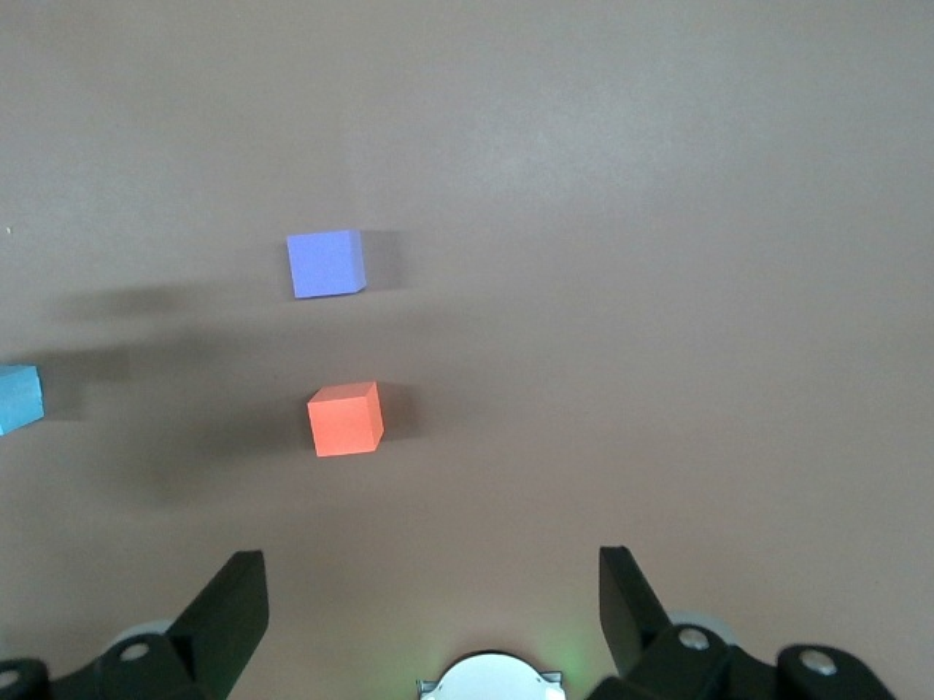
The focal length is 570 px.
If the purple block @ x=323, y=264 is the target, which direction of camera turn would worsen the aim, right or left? right
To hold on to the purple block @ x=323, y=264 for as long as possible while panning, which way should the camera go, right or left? left
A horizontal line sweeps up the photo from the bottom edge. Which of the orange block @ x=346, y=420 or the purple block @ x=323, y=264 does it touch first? the orange block
